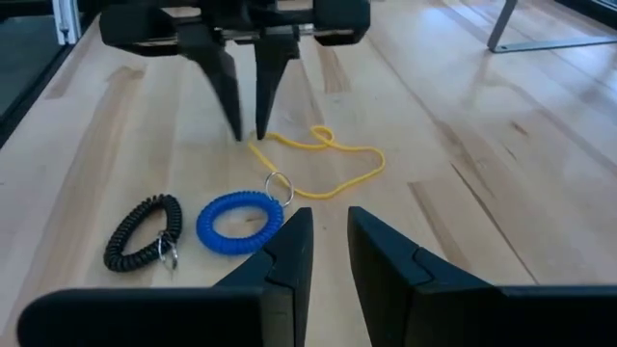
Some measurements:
**Question:** Between the point at (442, 57) and the point at (391, 293), which is at greater depth?
**Answer:** point at (442, 57)

**Question:** what is distance of the point at (126, 223) to the camera
Report lengths in centimeters. A rough figure will do. Digits only.
**Answer:** 20

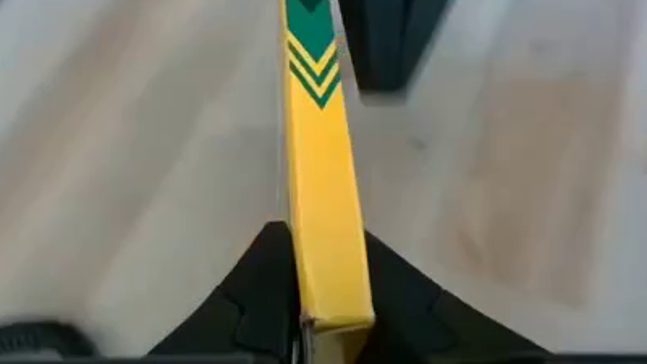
**Question:** Between the point at (526, 125) and the point at (215, 46), which is at greater depth?
**Answer:** point at (215, 46)

**Question:** what is distance of the point at (303, 76) to the camera
Report lengths in centimeters. A rough figure will do. Digits only.
**Answer:** 10

